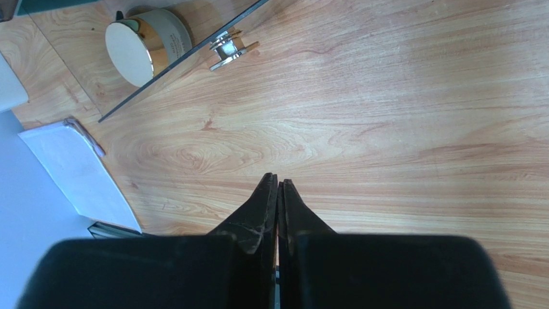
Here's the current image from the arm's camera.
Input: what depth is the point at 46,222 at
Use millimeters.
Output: 756 millimeters
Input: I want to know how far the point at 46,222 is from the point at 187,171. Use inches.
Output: 22.7 inches
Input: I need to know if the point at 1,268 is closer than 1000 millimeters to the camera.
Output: yes
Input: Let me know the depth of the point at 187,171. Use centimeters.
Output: 40.7 centimeters
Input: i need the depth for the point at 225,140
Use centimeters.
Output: 33.2 centimeters
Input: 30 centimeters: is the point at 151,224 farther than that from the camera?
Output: yes
